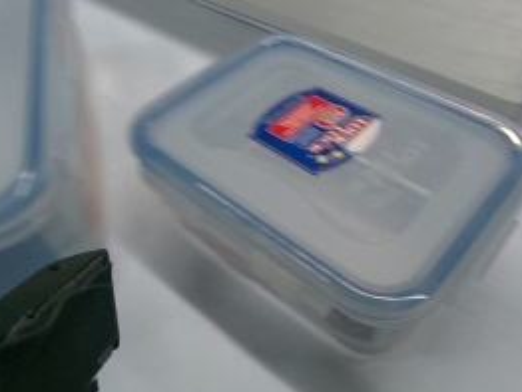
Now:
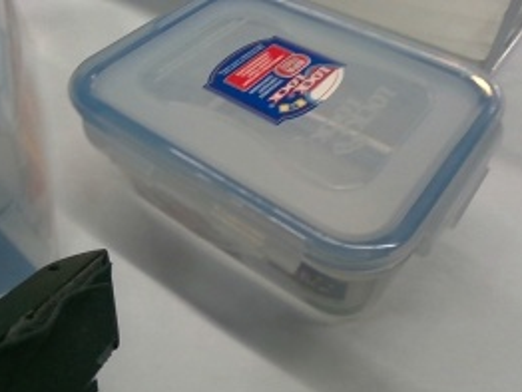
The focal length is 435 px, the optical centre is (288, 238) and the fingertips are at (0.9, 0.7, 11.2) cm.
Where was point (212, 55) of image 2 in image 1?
[258, 104]
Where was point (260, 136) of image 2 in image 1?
[298, 186]
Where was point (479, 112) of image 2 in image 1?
[509, 165]
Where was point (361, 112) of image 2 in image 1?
[395, 165]
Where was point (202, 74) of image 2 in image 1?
[247, 123]
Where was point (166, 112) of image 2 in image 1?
[213, 160]
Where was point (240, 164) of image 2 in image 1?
[279, 213]
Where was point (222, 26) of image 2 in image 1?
[268, 76]
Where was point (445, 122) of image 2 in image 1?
[475, 176]
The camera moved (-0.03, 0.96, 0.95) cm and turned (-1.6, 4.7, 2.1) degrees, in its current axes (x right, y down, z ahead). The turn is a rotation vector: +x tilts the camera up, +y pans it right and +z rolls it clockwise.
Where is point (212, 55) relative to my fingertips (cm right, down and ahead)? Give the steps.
In image 1: (258, 104)
Lens distortion: small
Corrected for the turn = (258, 104) rotated by (1.6, -4.7, -2.1) degrees = (216, 91)
Parallax in y = 91 - 55 = 36 px
Pixels from centre = 91 - 238 = -147 px
Depth = (focal length * move down - pixels from centre * move ahead) / parallax = (435 * 0.96 - (-147) * 0.95) / 36 = (417.6 - (-139.65)) / 36 = 557.25 / 36 = 15.5 cm
Right of the camera = (x - centre x) * depth / focal length = (212 - 288) * 15.5 / 435 = -2.7 cm
Down from the camera = (y - centre y) * depth / focal length = (55 - 238) * 15.5 / 435 = -6.5 cm
Offset = (right, down, depth) - fingertips = (-2.7, -6.5, 15.5) - (0.9, 0.7, 11.2) = (-3.6, -7.2, 4.3) cm
Between the fingers? no
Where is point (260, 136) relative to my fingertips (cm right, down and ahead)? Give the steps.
In image 1: (298, 186)
Lens distortion: small
Corrected for the turn = (298, 186) rotated by (1.6, -4.7, -2.1) degrees = (260, 174)
Parallax in y = 174 - 136 = 38 px
Pixels from centre = 174 - 238 = -64 px
Depth = (focal length * move down - pixels from centre * move ahead) / parallax = (435 * 0.96 - (-64) * 0.95) / 38 = (417.6 - (-60.8)) / 38 = 478.4 / 38 = 12.6 cm
Right of the camera = (x - centre x) * depth / focal length = (260 - 288) * 12.6 / 435 = -0.8 cm
Down from the camera = (y - centre y) * depth / focal length = (136 - 238) * 12.6 / 435 = -3.0 cm
Offset = (right, down, depth) - fingertips = (-0.8, -3.0, 12.6) - (0.9, 0.7, 11.2) = (-1.7, -3.7, 1.4) cm
Between the fingers? no
